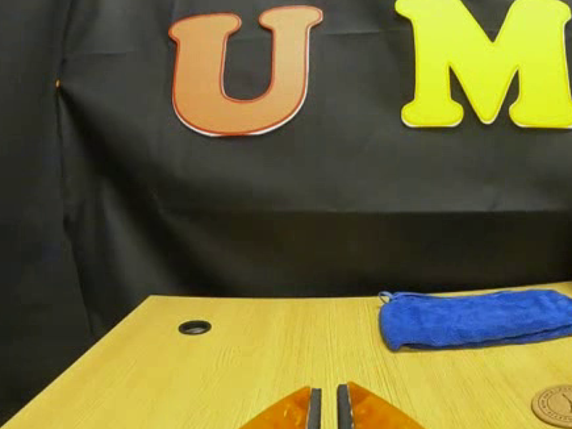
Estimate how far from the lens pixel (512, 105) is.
About 640mm.
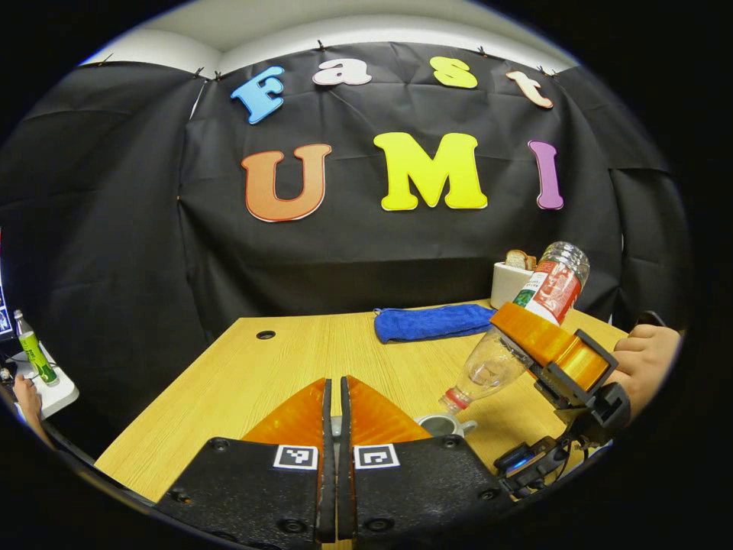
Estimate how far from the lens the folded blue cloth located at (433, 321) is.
About 577mm.
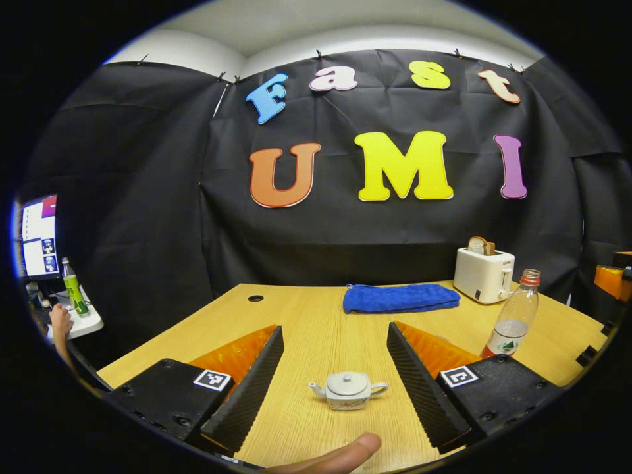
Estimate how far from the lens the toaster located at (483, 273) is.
About 422mm.
